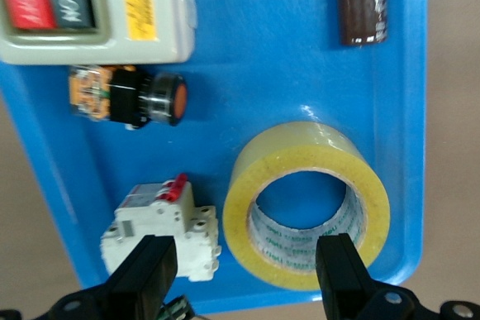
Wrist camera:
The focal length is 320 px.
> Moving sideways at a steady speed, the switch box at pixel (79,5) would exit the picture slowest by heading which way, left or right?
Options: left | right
right
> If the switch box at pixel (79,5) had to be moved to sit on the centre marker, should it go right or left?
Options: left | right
right
